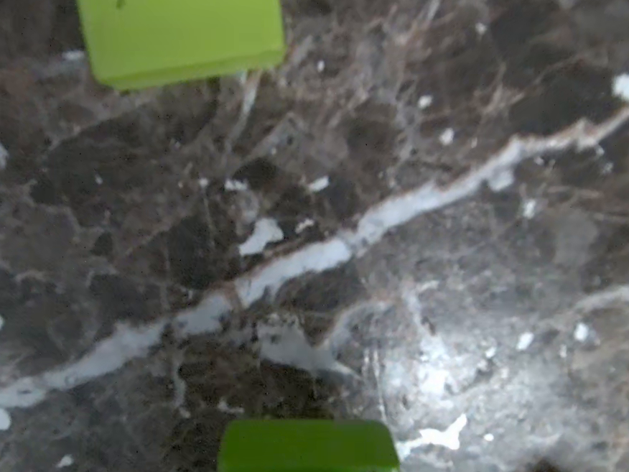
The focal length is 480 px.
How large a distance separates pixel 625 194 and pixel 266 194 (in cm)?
7.1

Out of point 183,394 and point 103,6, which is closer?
point 103,6

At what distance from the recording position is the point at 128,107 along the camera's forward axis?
0.295ft

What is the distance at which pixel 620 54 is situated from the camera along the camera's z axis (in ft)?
0.312

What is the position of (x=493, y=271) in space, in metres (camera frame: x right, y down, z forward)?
(0.036, 0.007, 0.100)

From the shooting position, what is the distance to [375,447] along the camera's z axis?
3.13 inches

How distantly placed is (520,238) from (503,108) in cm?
2.4

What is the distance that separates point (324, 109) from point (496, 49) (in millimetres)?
33

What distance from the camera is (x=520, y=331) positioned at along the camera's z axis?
10.2cm

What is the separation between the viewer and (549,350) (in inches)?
4.06

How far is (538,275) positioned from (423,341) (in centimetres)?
2.6

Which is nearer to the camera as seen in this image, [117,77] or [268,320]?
[117,77]

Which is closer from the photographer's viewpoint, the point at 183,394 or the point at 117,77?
the point at 117,77

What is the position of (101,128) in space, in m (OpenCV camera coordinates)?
(-0.040, -0.018, 0.090)

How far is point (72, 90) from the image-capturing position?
0.291 feet

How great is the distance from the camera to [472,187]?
0.097 meters

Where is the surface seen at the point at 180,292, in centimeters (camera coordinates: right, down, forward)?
(-2.7, 1.1, 9.6)

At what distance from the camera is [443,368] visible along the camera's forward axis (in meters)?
0.102

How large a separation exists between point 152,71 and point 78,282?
43mm

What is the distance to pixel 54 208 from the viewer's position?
9.1 centimetres
